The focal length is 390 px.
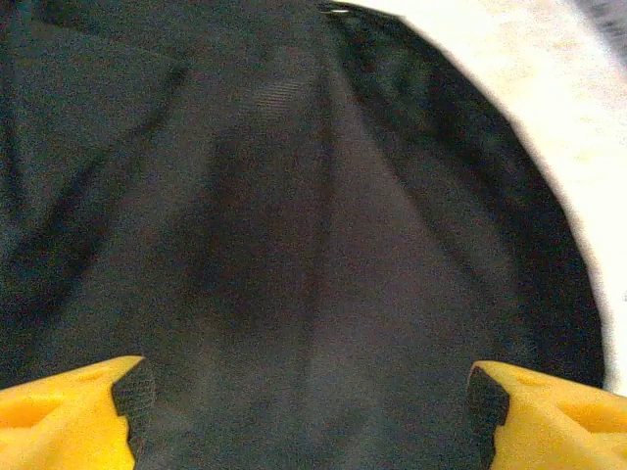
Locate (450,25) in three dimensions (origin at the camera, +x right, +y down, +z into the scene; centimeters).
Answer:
(13.4, -19.8, 35.7)

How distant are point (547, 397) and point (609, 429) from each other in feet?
0.039

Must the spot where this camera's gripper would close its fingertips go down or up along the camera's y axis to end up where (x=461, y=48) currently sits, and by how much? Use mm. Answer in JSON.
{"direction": "up", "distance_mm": 209}

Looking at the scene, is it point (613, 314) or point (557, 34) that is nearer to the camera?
point (613, 314)

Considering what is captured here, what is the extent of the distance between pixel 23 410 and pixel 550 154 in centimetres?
39.0

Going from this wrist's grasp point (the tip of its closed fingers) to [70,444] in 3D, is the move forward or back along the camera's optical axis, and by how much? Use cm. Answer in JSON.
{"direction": "back", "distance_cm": 2.9}

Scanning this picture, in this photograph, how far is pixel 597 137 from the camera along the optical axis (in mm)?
349

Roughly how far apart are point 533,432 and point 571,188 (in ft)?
1.084

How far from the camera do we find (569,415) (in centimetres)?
7.0

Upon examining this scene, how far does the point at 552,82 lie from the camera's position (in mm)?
358

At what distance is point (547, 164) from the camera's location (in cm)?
33.2

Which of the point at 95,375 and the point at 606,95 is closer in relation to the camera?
the point at 95,375

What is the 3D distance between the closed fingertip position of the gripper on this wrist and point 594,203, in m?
0.347

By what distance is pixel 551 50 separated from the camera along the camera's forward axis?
0.368 m

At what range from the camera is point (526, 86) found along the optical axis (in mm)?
352

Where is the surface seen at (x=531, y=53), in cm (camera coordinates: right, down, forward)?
(21.4, -17.7, 36.4)

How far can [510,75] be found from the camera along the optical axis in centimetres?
35.2

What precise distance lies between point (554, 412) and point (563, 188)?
0.325m

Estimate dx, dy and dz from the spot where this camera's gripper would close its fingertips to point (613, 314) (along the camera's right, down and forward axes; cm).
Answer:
(24.3, 2.7, 21.0)

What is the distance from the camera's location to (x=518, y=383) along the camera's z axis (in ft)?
0.251

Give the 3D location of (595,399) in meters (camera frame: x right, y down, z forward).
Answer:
(0.054, 0.030, 0.071)

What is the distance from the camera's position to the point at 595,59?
374 millimetres

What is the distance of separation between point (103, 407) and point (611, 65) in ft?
1.634

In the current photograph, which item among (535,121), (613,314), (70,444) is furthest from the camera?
(535,121)

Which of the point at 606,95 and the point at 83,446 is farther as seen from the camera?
the point at 606,95

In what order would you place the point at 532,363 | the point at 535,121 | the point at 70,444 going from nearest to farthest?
the point at 70,444
the point at 532,363
the point at 535,121

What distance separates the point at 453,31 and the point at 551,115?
0.118 meters
